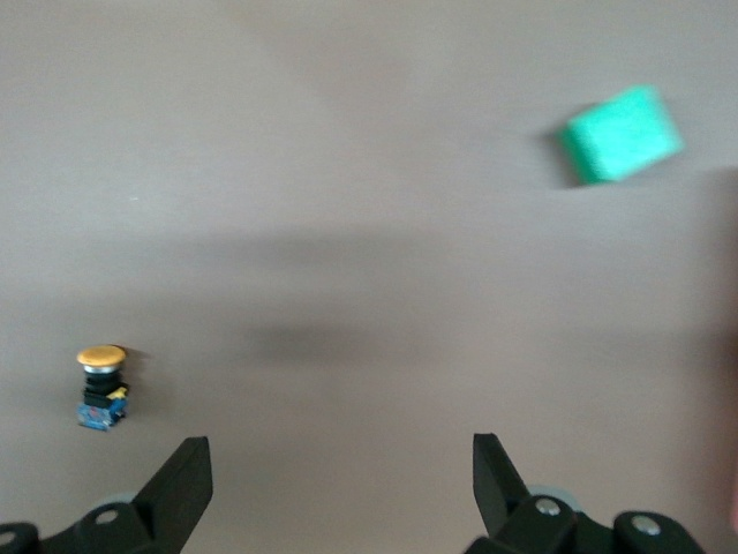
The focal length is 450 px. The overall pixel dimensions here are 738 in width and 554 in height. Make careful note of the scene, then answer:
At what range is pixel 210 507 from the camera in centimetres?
46.1

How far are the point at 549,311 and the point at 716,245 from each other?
0.135 m

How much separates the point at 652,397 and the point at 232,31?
0.473 meters

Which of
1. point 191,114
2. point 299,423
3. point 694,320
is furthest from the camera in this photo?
point 299,423

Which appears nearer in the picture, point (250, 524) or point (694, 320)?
point (694, 320)

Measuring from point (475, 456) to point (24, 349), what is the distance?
0.514 m

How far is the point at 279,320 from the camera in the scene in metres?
0.416

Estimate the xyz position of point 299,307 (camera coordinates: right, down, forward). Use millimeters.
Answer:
(-66, 26, 411)

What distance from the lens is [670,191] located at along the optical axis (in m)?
0.345

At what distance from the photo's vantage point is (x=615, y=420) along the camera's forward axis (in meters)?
0.379

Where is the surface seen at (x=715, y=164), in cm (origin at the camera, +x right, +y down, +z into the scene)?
(26.2, -8.7, 33.7)

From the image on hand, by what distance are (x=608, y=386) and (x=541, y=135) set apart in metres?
0.216

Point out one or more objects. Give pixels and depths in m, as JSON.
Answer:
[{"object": "button", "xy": [102, 387], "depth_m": 0.427}]

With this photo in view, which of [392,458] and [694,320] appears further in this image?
[392,458]

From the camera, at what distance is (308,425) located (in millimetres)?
428

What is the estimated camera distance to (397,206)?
38.2 cm

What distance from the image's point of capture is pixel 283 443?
1.429ft

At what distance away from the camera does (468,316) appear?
1.268 ft
